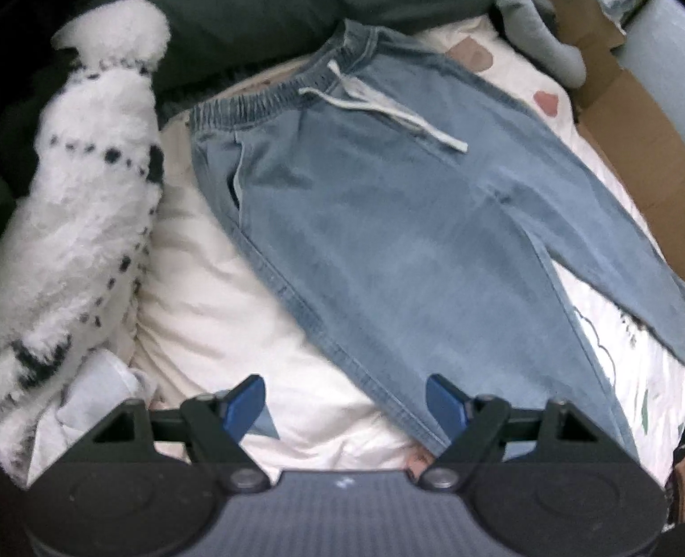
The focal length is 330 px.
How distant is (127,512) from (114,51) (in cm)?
32.4

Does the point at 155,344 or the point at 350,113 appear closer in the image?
the point at 155,344

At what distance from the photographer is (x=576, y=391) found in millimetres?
323

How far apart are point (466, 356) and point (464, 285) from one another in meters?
0.075

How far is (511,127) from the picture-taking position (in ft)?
1.437

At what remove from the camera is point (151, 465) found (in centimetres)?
5.4

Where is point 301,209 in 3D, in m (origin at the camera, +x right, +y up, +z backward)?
(-0.041, 0.070, -0.327)

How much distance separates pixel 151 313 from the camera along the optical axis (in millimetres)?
268

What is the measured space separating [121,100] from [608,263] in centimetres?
66.0

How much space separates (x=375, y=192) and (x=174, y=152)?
23.3 centimetres

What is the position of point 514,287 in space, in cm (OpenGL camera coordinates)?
(19.8, -1.0, -34.4)

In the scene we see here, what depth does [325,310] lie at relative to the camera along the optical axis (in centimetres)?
29.2

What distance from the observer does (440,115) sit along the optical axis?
40.2 centimetres

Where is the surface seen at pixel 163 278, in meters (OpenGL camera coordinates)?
(-0.168, 0.001, -0.278)

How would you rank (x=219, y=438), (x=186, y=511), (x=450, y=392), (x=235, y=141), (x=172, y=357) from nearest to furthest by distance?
(x=186, y=511), (x=219, y=438), (x=450, y=392), (x=172, y=357), (x=235, y=141)

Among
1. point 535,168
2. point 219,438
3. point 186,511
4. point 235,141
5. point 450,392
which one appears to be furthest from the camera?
point 535,168

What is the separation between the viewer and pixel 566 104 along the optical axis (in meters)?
0.468

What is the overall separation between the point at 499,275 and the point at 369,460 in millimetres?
242

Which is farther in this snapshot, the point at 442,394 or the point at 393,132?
the point at 393,132

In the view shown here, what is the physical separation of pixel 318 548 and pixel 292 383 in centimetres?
24.3

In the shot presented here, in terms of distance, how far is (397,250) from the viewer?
1.093ft

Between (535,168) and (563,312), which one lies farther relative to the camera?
(535,168)

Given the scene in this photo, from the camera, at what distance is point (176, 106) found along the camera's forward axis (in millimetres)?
362
